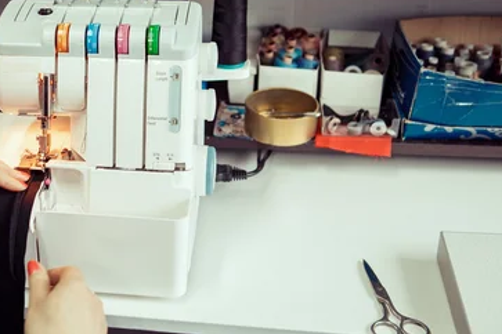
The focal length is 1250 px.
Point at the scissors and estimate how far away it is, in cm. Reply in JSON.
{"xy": [389, 325], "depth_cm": 162.9}
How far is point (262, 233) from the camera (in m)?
1.820
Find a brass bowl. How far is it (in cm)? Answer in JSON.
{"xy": [285, 120], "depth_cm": 190.7}
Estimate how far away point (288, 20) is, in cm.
215.0
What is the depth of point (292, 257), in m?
1.765
